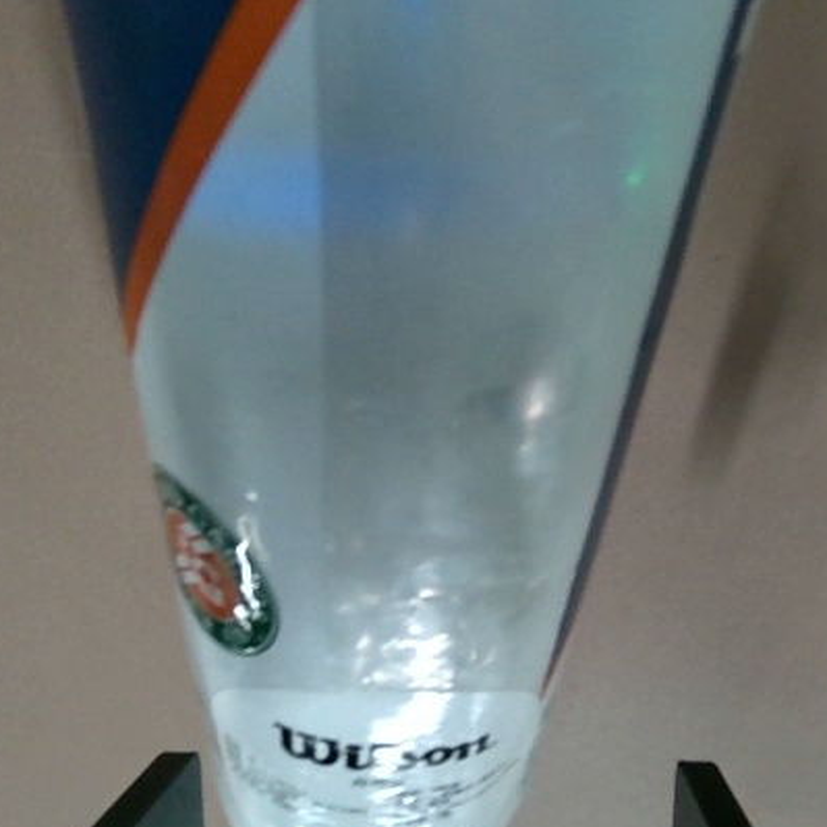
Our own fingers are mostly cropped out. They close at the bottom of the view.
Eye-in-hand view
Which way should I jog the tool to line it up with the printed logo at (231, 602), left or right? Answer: Left
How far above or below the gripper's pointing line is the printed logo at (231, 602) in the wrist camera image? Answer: 53 millimeters up
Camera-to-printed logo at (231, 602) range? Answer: 111 millimeters
